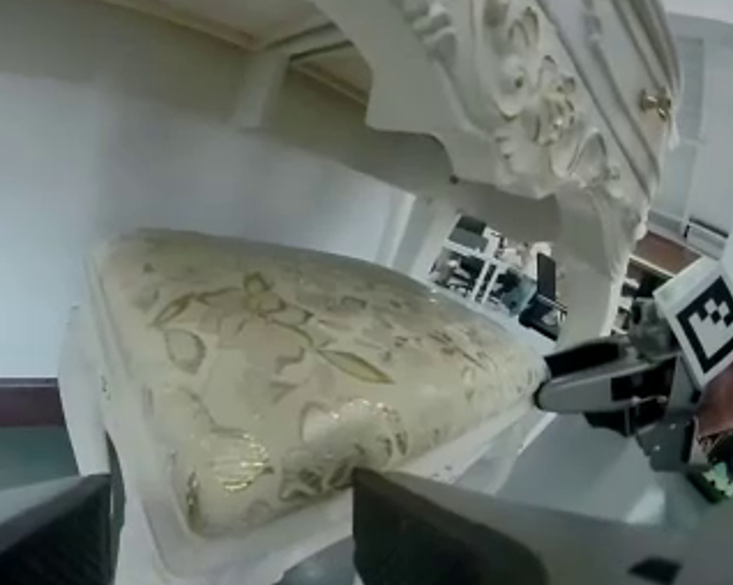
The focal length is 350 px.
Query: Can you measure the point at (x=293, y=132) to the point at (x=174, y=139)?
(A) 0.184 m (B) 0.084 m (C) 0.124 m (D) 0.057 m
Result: A
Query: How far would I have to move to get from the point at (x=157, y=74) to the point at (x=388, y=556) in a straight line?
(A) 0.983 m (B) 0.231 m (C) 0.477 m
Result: C
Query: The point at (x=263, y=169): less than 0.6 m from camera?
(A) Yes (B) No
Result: A
